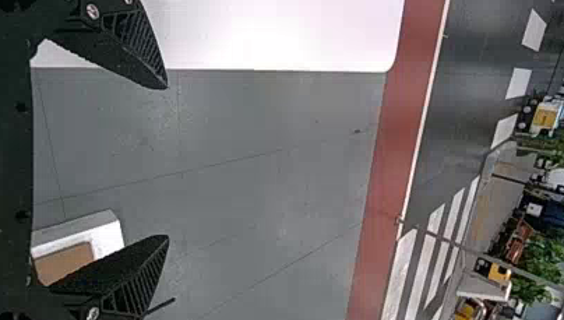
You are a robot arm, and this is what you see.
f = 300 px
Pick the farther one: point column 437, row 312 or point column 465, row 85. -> That would be point column 437, row 312.
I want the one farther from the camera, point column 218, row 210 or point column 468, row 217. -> Point column 468, row 217 is further away.
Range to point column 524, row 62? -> Maybe 5.66 m.
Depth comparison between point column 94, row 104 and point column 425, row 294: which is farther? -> Point column 425, row 294.
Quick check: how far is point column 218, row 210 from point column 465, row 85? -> About 3.48 m, straight-line.
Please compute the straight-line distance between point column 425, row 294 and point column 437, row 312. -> I'd say 1.83 m.
